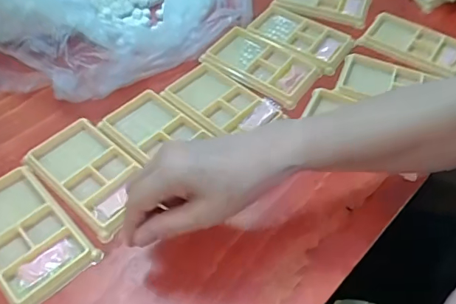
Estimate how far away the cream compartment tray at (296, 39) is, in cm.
58.7
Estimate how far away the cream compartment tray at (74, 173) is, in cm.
43.4
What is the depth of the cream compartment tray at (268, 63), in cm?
54.6
